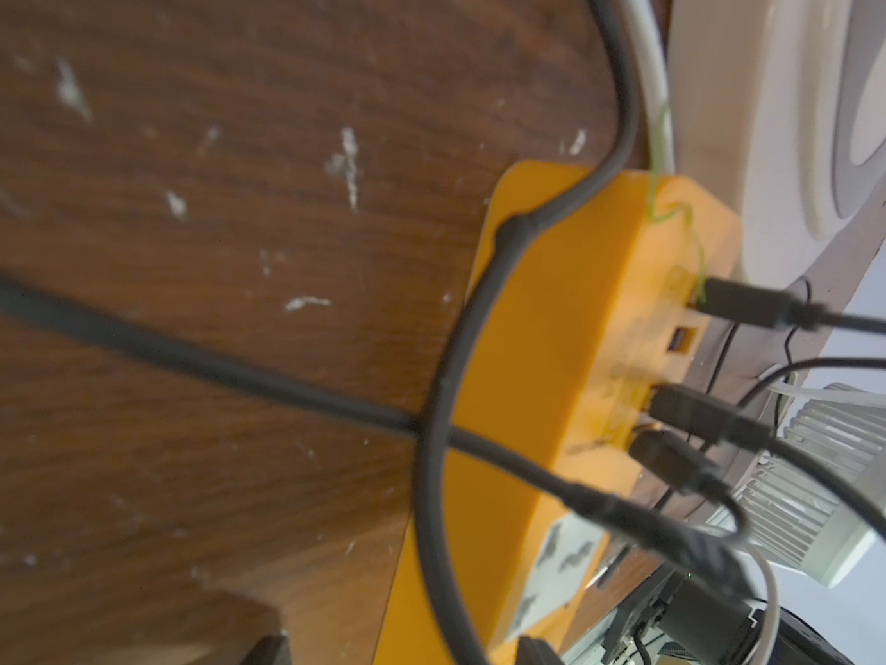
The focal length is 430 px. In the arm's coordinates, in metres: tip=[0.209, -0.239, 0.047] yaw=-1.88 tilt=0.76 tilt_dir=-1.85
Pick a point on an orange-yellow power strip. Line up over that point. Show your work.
Orange-yellow power strip: pixel (593, 332)
Where the gripper would land: (341, 581)
Offset right in the picture ≈ 0.034 m
Offset up in the picture ≈ 0.062 m
Picture right, in the arm's axes = (cos(yaw), sin(yaw)) = (cos(-1.88), sin(-1.88)) = (-0.304, -0.953)
Picture up, in the arm's axes = (-sin(yaw), cos(yaw)) = (0.953, -0.304)
Move = offset right × picture right + offset up × picture up = 0.034 × (-0.304, -0.953) + 0.062 × (0.953, -0.304) = (0.049, -0.051) m
New position = tip + move = (0.209, -0.239) + (0.049, -0.051) = (0.258, -0.290) m
Length of the move = √(0.049² + (-0.051)²) = 0.071 m
Lined up before moving (within 0.02 m)? 0.071 ≥ 0.02, so no
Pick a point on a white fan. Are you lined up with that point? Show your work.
White fan: pixel (879, 439)
Where the gripper would land: (341, 581)
Offset right in the picture ≈ 0.331 m
Offset up in the picture ≈ -0.053 m (as if seen from straight overhead; perspective puts the point's pixel above the landing spot)
Picture right, in the arm's axes = (cos(yaw), sin(yaw)) = (cos(-1.88), sin(-1.88)) = (-0.304, -0.953)
Picture up, in the arm's axes = (-sin(yaw), cos(yaw)) = (0.953, -0.304)
Move = offset right × picture right + offset up × picture up = 0.331 × (-0.304, -0.953) + (-0.053) × (0.953, -0.304) = (-0.151, -0.299) m
New position = tip + move = (0.209, -0.239) + (-0.151, -0.299) = (0.058, -0.538) m
Length of the move = √((-0.151)² + (-0.299)²) = 0.335 m
Lined up (within 0.02 m)? 0.335 ≥ 0.02, so no
